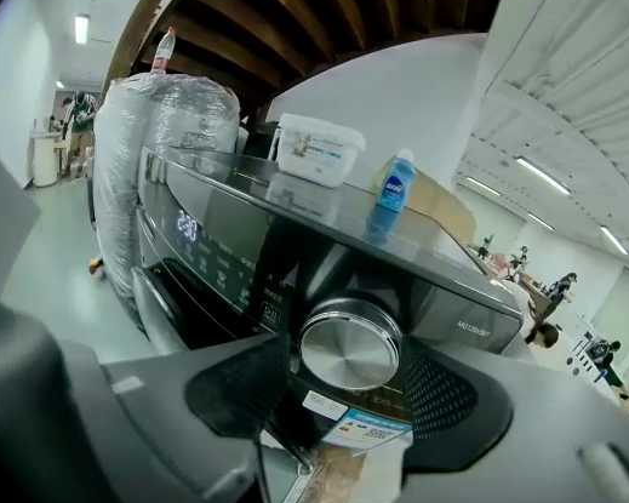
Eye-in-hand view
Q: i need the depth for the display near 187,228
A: Approximately 7 in
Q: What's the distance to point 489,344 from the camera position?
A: Approximately 3 in
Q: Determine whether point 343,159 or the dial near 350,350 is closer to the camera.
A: The dial near 350,350
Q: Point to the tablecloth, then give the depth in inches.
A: I can't tell, because I don't see any tablecloth.
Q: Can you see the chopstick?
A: No
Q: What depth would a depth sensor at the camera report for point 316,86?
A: Approximately 52 in
